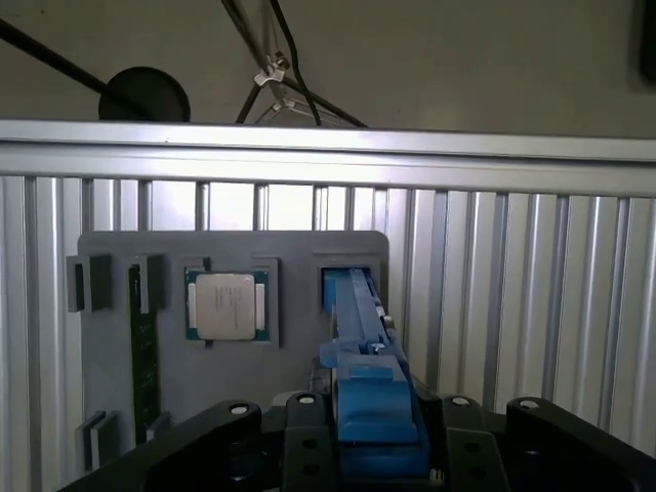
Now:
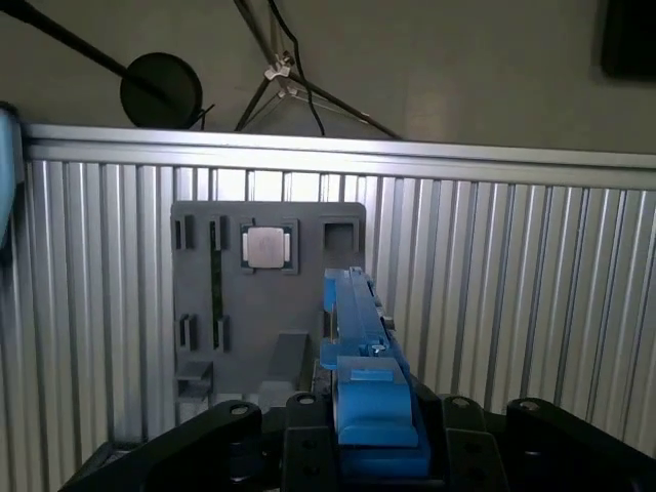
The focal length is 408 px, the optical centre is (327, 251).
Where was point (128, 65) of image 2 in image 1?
[108, 80]
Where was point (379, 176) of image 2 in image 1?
[408, 189]
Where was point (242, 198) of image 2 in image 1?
[191, 226]
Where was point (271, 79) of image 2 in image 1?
[261, 85]
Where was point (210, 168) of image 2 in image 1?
[142, 180]
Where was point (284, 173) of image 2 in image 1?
[257, 186]
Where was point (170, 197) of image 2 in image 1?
[81, 225]
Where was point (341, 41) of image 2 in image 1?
[345, 50]
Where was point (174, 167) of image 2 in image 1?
[85, 179]
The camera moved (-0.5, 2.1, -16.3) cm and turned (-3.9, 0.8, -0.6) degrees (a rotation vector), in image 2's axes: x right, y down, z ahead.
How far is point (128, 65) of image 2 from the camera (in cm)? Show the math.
Same point in image 1: (108, 80)
Lens distortion: small
Without the rotation = (108, 80) rotated by (3.9, -0.8, 0.6) degrees = (95, 42)
Shift in x = 95 - 128 = -33 px
Pixels from centre = 95 - 327 = -232 px
Depth = (focal length * move right - pixels from centre * move ahead) / shift = (408 * (-0.5) - (-232) * (-16.3)) / (-33) = (-204 - 3781.6) / (-33) = -3985.6 / (-33) = 120.8 cm
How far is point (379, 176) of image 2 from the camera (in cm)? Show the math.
Same point in image 1: (408, 189)
Lens distortion: small
Without the rotation = (408, 189) rotated by (3.9, -0.8, 0.6) degrees = (404, 161)
Shift in x = 404 - 379 = 25 px
Pixels from centre = 404 - 327 = 77 px
Depth = (focal length * move right - pixels from centre * move ahead) / shift = (408 * (-0.5) - 77 * (-16.3)) / 25 = (-204 - (-1255.1)) / 25 = 1051.1 / 25 = 42.0 cm
